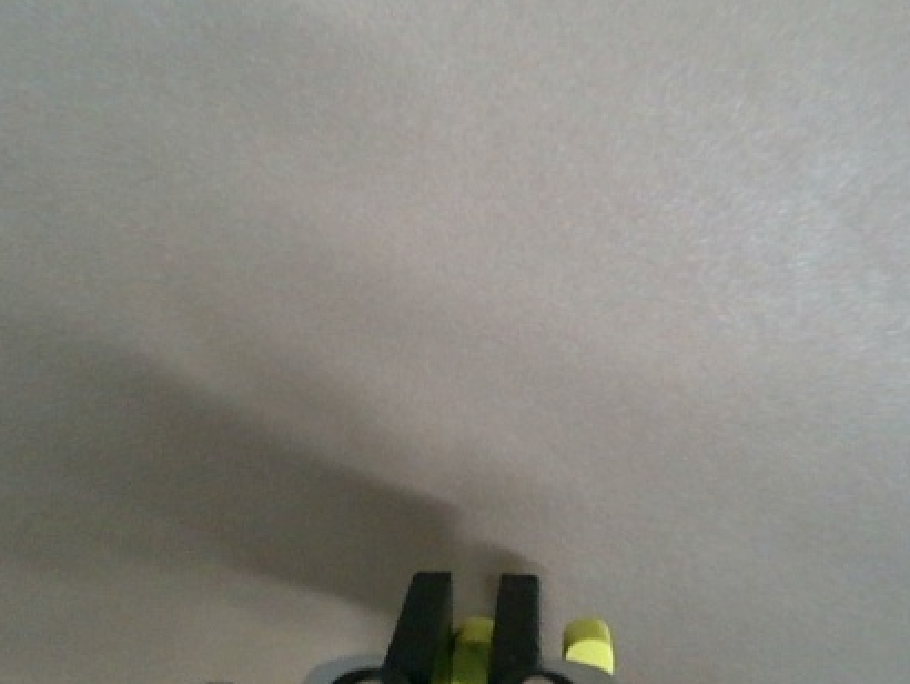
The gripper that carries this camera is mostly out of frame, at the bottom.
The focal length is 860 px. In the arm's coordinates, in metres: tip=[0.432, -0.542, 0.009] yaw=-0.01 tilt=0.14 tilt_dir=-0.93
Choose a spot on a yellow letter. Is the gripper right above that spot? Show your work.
Yellow letter: pixel (469, 682)
Where the gripper would land: (472, 610)
Gap right in the image ≈ -0.001 m
Gap up in the image ≈ 0.003 m
Image right, in the arm's axes = (cos(yaw), sin(yaw)) = (cos(-0.01), sin(-0.01)) = (1.000, -0.010)
Image up, in the arm's axes = (-sin(yaw), cos(yaw)) = (0.010, 1.000)
Move = gap right · image right + gap up · image up = -0.001 · (1.000, -0.010) + 0.003 · (0.010, 1.000) = (-0.001, 0.003) m
Target = tip + move = (0.432, -0.542) + (-0.001, 0.003) = (0.431, -0.539) m
Distance to move = √((-0.001)² + 0.003²) = 0.003 m
Lined up (within 0.02 m)? 0.003 < 0.02, so yes
